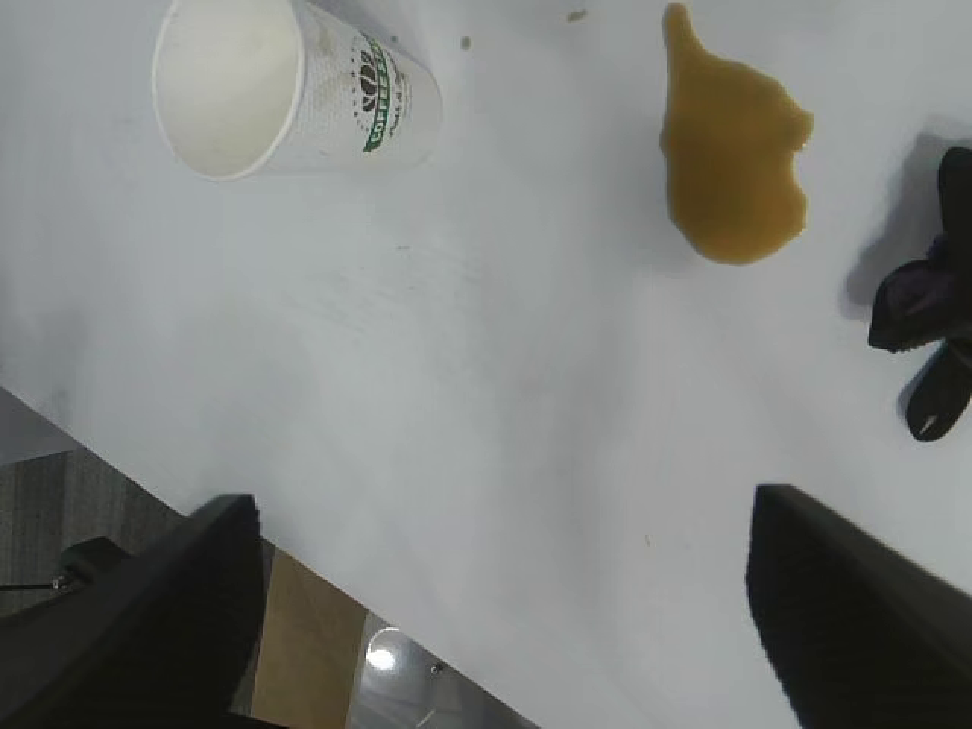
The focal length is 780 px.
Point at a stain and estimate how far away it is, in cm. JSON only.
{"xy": [732, 160], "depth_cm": 32.1}
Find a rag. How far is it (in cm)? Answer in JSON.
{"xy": [930, 325], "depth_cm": 25.5}
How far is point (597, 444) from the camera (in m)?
0.364
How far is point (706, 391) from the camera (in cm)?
33.8
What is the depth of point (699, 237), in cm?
33.1
